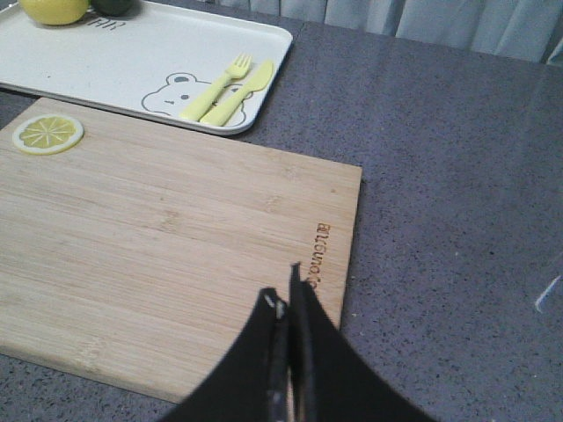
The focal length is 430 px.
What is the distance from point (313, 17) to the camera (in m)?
0.698

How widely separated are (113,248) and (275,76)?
330mm

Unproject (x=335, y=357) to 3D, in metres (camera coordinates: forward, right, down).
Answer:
(0.079, 0.010, 0.028)

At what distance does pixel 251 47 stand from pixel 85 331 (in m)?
0.444

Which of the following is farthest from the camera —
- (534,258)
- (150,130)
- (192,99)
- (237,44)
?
(237,44)

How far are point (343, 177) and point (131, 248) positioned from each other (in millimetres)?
194

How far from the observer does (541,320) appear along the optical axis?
328mm

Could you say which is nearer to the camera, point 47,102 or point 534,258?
point 534,258

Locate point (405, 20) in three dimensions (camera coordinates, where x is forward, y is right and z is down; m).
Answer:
(0.671, 0.196, -0.277)

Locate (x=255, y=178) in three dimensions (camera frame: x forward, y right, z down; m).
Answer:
(0.384, -0.021, -0.020)

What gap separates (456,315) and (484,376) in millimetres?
46

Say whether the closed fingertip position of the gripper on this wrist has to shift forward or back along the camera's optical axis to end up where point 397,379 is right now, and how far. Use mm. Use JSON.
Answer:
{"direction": "forward", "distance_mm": 167}

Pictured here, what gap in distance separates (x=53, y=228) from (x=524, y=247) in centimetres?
38.7

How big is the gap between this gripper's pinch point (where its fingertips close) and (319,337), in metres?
0.032

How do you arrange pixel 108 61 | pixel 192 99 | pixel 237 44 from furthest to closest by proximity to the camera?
pixel 237 44, pixel 108 61, pixel 192 99

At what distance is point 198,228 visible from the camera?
33.7 cm

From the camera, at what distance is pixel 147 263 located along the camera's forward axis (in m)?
0.310

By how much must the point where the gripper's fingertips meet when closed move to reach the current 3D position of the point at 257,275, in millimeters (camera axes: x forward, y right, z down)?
(194, -18, 22)

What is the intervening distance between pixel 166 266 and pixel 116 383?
0.081 m

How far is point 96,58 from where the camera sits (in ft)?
1.752

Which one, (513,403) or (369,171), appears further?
(369,171)

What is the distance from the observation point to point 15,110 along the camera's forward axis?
44.8 cm

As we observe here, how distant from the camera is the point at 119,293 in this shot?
0.954 feet

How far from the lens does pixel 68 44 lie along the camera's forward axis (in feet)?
1.814

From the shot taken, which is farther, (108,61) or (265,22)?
(265,22)

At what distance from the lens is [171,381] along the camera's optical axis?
0.254 metres

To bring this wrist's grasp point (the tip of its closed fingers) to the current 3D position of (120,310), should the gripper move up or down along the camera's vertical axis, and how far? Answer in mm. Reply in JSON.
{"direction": "down", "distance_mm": 39}
